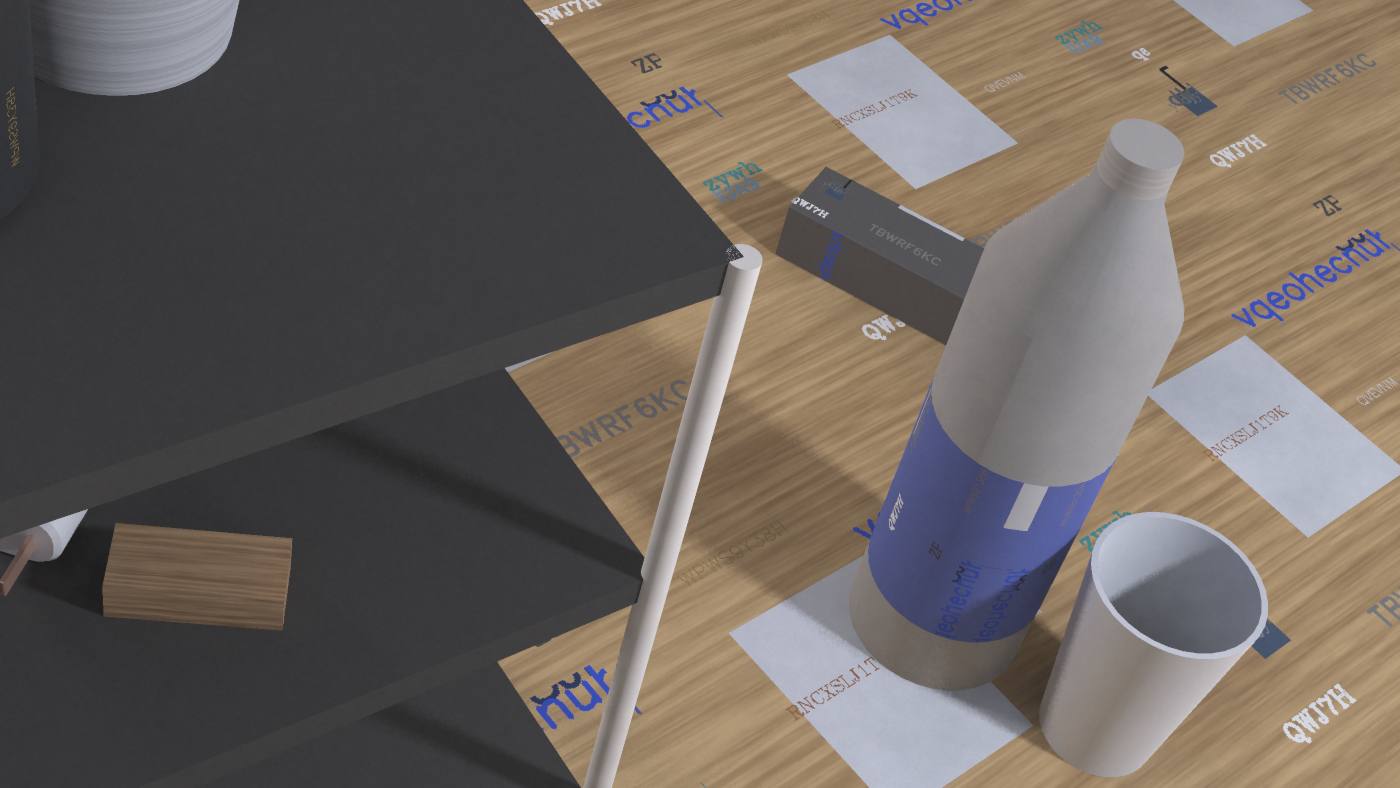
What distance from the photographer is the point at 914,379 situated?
1124 mm

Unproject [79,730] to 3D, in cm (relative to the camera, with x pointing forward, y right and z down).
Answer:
(55.7, -17.1, 9.3)

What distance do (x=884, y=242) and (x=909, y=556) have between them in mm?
260

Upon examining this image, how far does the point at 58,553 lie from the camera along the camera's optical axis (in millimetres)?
586

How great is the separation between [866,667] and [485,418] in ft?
1.234

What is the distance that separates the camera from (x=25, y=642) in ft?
1.879

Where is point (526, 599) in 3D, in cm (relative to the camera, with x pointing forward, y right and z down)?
(61.5, -5.3, 6.2)

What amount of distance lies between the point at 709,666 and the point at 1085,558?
0.727 feet

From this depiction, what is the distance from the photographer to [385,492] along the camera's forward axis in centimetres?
63.3

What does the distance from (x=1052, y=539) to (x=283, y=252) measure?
0.490 m

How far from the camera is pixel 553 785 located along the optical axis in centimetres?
73.2

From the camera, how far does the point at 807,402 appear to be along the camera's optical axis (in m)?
1.097

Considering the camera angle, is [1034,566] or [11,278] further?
[1034,566]

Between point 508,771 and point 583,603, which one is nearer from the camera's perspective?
point 583,603

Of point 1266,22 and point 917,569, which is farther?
point 1266,22

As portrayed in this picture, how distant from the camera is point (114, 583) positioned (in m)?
0.575

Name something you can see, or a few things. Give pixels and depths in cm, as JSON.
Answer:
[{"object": "cup", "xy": [1131, 674], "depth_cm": 89.5}]

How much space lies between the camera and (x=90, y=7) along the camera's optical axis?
1.649 ft
